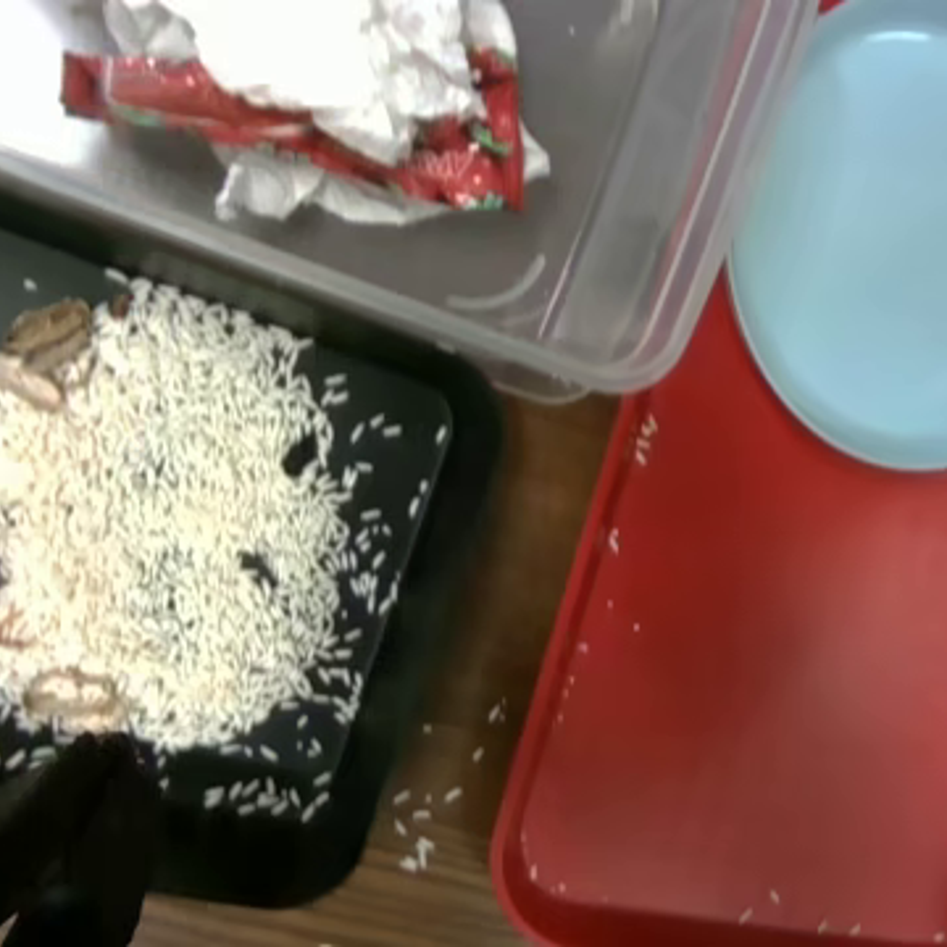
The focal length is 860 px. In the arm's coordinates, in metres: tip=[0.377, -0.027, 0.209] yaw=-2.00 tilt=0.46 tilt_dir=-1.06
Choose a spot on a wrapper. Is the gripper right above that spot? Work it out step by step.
Wrapper: at (340, 103)
Going straight down, the gripper lands at: (393, 518)
Offset right in the picture ≈ -0.018 m
Offset up in the picture ≈ 0.128 m
Picture right, in the arm's axes = (cos(yaw), sin(yaw)) = (cos(-2.00), sin(-2.00)) = (-0.416, -0.909)
Picture up, in the arm's axes = (-sin(yaw), cos(yaw)) = (0.909, -0.416)
Move = offset right × picture right + offset up × picture up = -0.018 × (-0.416, -0.909) + 0.128 × (0.909, -0.416) = (0.124, -0.037) m
Target = tip + move = (0.377, -0.027) + (0.124, -0.037) = (0.501, -0.064) m
Distance to move = √(0.124² + (-0.037)²) = 0.129 m
Lined up (within 0.02 m)? 0.129 ≥ 0.02, so no
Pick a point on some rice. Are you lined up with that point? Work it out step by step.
Rice: at (145, 553)
Going straight down, the gripper lands at: (393, 518)
Offset right in the picture ≈ -0.081 m
Offset up in the picture ≈ -0.008 m
Picture right, in the arm's axes = (cos(yaw), sin(yaw)) = (cos(-2.00), sin(-2.00)) = (-0.416, -0.909)
Picture up, in the arm's axes = (-sin(yaw), cos(yaw)) = (0.909, -0.416)
Move = offset right × picture right + offset up × picture up = -0.081 × (-0.416, -0.909) + (-0.008) × (0.909, -0.416) = (0.026, 0.077) m
Target = tip + move = (0.377, -0.027) + (0.026, 0.077) = (0.403, 0.050) m
Distance to move = √(0.026² + 0.077²) = 0.081 m
Lined up (within 0.02 m)? 0.081 ≥ 0.02, so no
